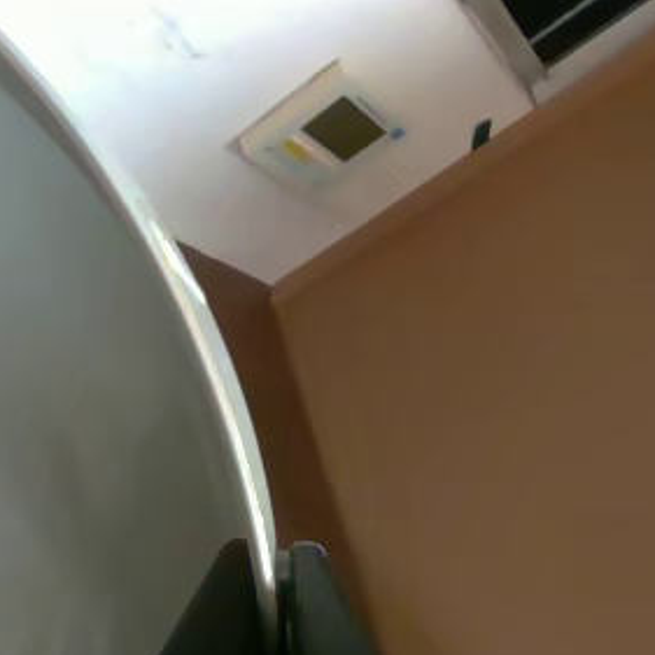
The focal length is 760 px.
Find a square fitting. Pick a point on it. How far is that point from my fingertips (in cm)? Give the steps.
Where the fingertips would meet: at (266, 580), depth ≈ 9.5 cm
Square fitting: at (329, 127), depth ≈ 72.6 cm
Ahead = object depth - fingertip depth = 72.6 - 9.5 = 63.1 cm
Right of the fingertips ≈ 5.9 cm
Down from the fingertips ≈ -20.3 cm
Straight-line distance = sqrt(ahead^2 + right^2 + down^2) = sqrt(63.1^2 + 5.9^2 + (-20.3)^2) = 66.5 cm
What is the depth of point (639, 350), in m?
0.69
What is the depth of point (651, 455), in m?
0.66
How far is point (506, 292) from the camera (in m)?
0.78
